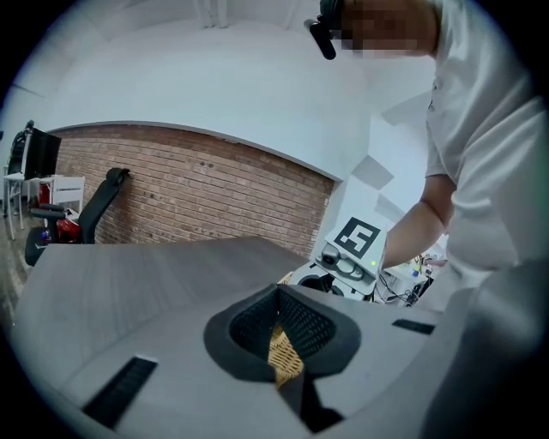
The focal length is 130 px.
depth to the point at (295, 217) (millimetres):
1122
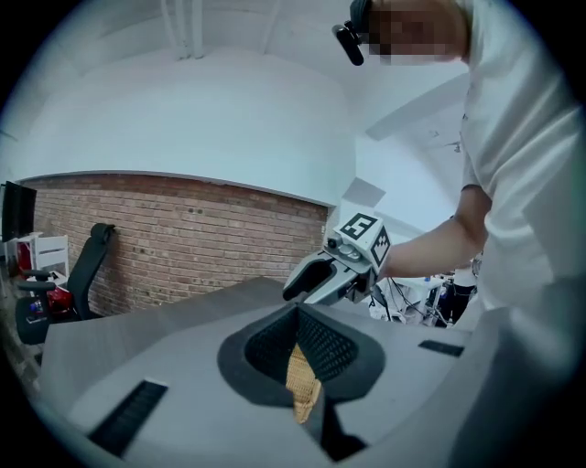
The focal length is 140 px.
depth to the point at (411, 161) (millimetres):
1583
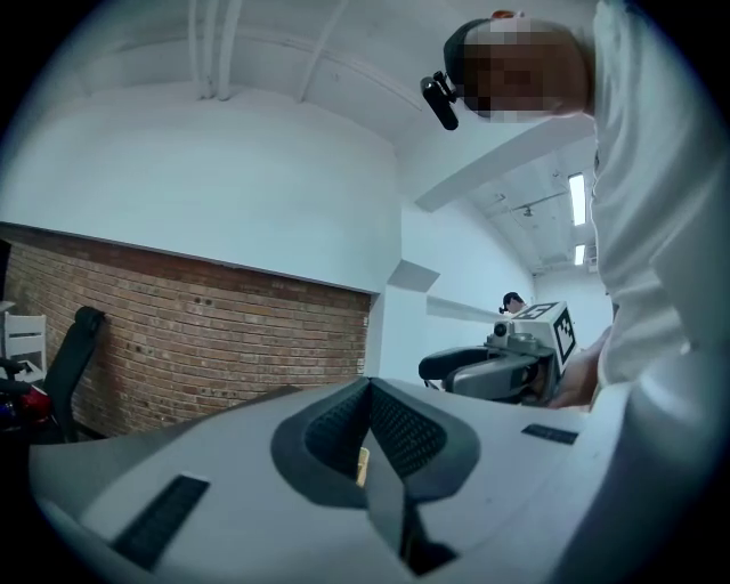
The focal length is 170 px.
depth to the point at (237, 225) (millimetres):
798
